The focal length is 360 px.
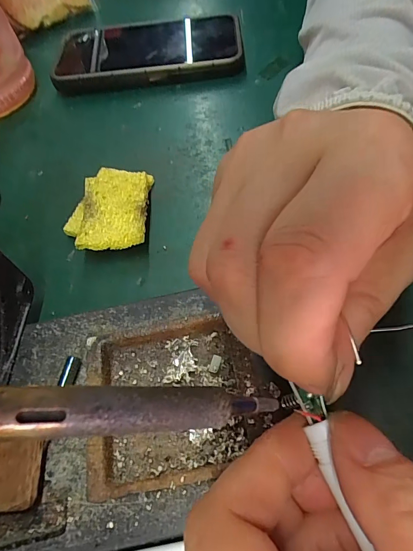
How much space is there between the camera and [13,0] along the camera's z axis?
0.340 meters

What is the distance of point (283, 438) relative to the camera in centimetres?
9.8

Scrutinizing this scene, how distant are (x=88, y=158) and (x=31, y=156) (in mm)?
46

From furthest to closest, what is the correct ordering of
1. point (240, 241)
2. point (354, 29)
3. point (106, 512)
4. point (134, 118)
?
point (134, 118)
point (354, 29)
point (106, 512)
point (240, 241)

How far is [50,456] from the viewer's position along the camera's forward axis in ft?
0.501

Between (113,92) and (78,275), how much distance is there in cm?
16.9

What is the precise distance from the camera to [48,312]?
0.201m

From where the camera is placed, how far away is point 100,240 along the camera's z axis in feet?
0.673

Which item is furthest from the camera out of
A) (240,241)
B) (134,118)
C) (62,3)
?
(62,3)

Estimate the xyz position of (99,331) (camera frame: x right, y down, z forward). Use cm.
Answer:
(-5.3, 2.7, 17.9)

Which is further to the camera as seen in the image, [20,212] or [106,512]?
[20,212]

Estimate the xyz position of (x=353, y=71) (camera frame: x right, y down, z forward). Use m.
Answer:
(0.063, -0.087, 0.156)

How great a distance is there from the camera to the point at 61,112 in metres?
0.294

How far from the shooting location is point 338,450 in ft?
0.293

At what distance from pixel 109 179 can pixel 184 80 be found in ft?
0.394

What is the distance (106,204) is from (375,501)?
0.642 ft

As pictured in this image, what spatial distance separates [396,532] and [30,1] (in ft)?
1.518

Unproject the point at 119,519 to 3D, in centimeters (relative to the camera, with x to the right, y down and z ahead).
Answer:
(-3.3, 9.3, 13.8)

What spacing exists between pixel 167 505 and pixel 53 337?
0.093 m

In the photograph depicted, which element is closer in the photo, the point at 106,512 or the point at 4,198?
the point at 106,512

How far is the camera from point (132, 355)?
179mm

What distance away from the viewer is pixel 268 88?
278 mm

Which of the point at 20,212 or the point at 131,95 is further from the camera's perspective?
the point at 131,95
